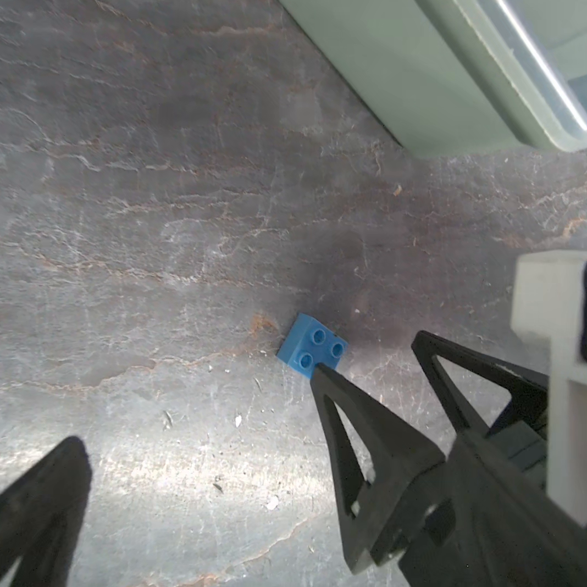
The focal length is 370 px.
width of the small blue brick located at <311, 347>? Use centimetres.
The small blue brick located at <311, 347> is approximately 3.7 cm in width.

